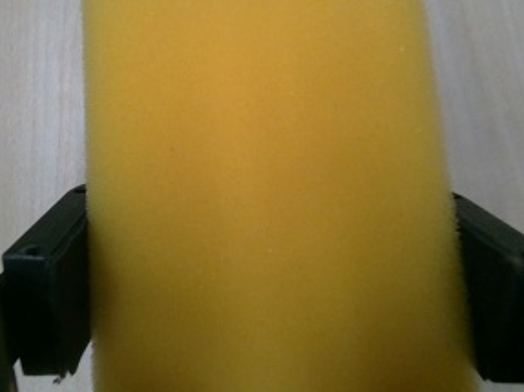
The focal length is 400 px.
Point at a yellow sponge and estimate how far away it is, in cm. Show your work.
Pixel: (276, 268)
Edge pixels: (87, 181), (443, 170)
Apparent size = √((443 − 87)² + (181 − 170)²) = 356 px
True size ≈ 6.7 cm
Depth = focal length × true size ÷ apparent size = 400 × 6.7 ÷ 356 = 7.5 cm
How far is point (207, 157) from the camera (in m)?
0.071
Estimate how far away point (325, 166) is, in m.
0.070
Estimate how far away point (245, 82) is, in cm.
7.2
